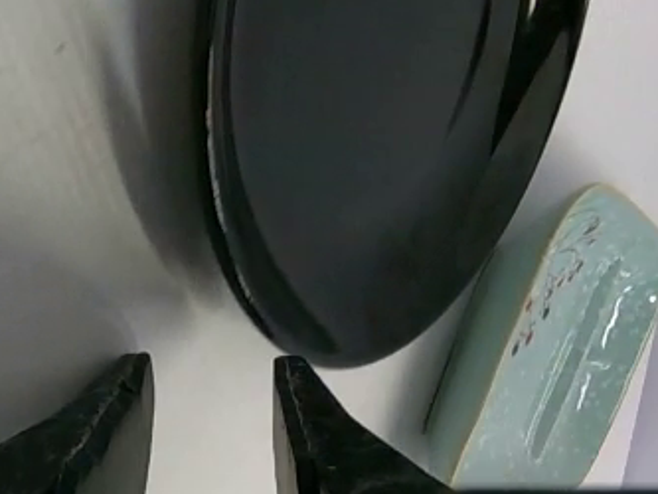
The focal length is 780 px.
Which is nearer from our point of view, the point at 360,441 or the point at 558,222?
the point at 360,441

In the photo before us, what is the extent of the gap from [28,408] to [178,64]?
0.07 m

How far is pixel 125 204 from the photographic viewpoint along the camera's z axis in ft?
0.44

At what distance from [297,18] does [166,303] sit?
0.06 meters

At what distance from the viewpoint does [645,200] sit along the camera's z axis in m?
0.44

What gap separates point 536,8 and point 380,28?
0.07 meters

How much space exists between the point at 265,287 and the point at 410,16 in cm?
7.2

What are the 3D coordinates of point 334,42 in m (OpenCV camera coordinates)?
(0.001, -0.041, 0.159)

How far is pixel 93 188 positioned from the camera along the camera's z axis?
12.6 centimetres

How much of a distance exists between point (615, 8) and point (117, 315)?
0.799 ft

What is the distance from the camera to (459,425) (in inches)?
9.99

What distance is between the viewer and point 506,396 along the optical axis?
32.4cm

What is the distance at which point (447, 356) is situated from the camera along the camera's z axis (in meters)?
0.28

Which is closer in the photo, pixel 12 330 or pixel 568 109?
pixel 12 330

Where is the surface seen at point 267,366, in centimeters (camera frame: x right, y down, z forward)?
(-1.5, 2.9, 18.7)

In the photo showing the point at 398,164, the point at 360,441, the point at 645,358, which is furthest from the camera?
the point at 645,358

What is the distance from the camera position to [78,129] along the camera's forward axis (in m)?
0.12

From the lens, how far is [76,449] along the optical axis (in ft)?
0.30

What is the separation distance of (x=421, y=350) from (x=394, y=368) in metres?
0.02

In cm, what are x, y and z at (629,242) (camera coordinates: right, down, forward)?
(13.0, -0.2, 35.5)

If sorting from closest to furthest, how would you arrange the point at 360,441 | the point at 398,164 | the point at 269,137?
the point at 360,441 → the point at 269,137 → the point at 398,164

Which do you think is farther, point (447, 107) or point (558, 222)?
point (558, 222)

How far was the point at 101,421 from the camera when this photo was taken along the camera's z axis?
0.10 metres
